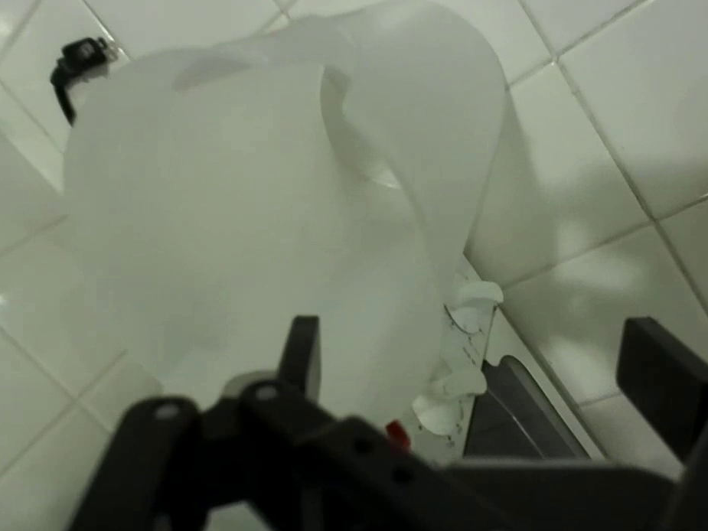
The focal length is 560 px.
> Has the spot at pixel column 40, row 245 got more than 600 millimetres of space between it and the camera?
nope
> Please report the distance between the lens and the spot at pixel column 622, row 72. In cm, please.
around 28.9 centimetres
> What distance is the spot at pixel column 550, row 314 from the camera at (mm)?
around 374 millimetres
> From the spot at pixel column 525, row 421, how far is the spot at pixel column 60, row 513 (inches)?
around 12.5 inches
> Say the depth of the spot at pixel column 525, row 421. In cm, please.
around 37.7 centimetres
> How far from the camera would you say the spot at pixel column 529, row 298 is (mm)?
around 374 millimetres
